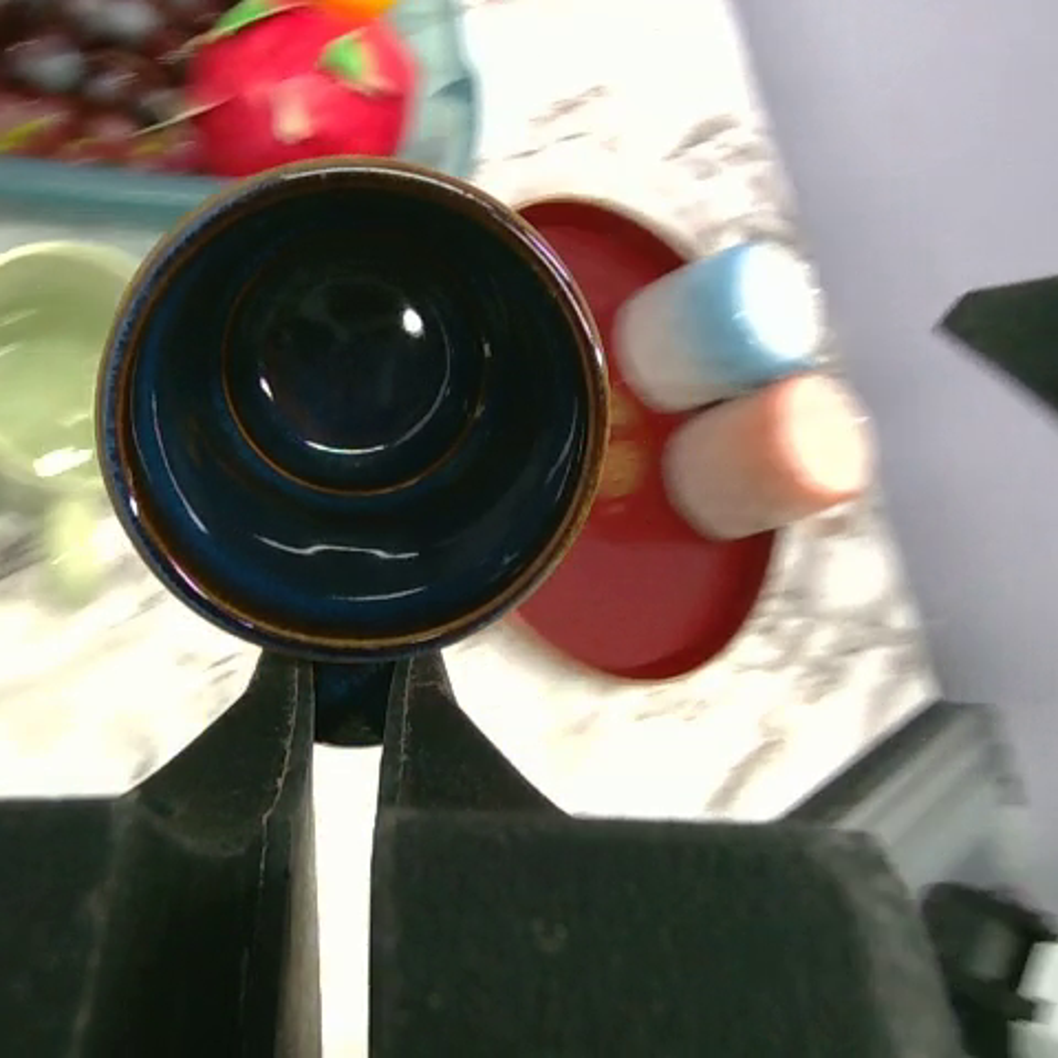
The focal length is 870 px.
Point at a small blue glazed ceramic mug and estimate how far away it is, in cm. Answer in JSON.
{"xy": [355, 375], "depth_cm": 12.7}
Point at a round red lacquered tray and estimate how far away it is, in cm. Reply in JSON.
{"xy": [649, 596], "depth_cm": 54.6}
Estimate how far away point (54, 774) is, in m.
0.36
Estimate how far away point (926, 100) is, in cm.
64.2
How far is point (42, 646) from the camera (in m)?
0.36
